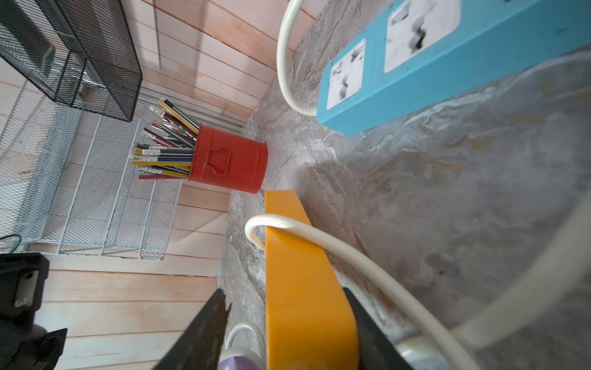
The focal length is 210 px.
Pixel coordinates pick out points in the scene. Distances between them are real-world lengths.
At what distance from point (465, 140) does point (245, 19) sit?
1.206 ft

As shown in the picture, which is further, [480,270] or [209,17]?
[209,17]

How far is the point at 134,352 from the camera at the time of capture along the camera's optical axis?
0.52m

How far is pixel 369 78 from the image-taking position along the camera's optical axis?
11.8 centimetres

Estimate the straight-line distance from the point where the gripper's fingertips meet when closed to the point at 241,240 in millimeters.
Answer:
328

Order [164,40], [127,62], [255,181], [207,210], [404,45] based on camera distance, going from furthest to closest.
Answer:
[207,210]
[127,62]
[164,40]
[255,181]
[404,45]

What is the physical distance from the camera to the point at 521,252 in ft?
0.24

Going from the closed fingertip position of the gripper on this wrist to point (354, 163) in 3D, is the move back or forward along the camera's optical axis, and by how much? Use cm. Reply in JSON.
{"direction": "forward", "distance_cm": 6.4}

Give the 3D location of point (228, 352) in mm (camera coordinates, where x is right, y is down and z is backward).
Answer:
(-53, 153, -199)

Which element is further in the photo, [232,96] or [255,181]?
[232,96]

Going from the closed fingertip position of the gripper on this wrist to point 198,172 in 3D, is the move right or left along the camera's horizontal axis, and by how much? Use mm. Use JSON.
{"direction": "left", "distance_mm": 128}

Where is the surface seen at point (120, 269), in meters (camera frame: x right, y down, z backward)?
(-0.408, 0.202, -0.518)

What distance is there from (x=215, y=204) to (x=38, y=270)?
0.43m

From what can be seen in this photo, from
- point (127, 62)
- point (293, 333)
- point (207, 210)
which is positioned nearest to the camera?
point (293, 333)

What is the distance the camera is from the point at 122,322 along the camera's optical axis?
0.51 metres

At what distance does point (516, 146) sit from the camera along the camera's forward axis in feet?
0.26

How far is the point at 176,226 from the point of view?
0.57 metres

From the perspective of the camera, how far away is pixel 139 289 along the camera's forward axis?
20.83 inches

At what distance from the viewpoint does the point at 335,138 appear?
0.620 ft

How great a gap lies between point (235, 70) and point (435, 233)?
0.46m

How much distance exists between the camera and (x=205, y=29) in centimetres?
37.1

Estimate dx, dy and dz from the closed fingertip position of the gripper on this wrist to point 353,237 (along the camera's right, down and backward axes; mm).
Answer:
(49, -14, -51)

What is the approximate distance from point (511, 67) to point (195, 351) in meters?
0.15

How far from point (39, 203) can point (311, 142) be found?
0.57m

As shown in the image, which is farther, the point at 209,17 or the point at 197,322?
the point at 209,17

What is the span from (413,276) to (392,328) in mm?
30

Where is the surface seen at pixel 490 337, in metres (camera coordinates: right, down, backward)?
(0.077, 0.054, -0.077)
